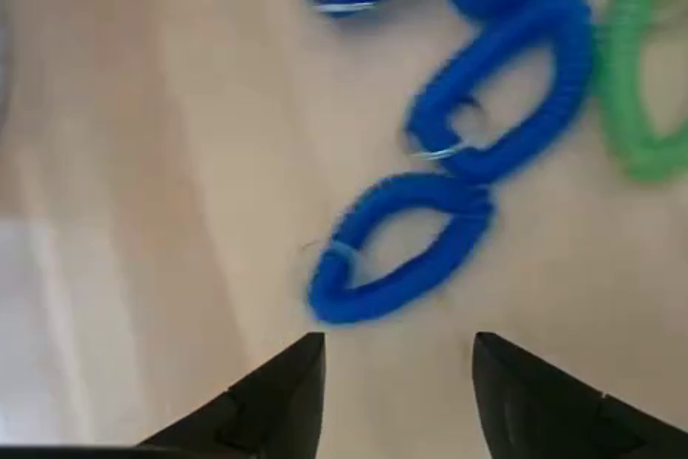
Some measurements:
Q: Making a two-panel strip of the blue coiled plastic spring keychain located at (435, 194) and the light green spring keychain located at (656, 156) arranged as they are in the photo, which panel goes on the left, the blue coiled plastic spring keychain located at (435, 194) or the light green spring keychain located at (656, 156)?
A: The blue coiled plastic spring keychain
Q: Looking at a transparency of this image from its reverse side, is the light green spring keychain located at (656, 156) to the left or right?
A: Left
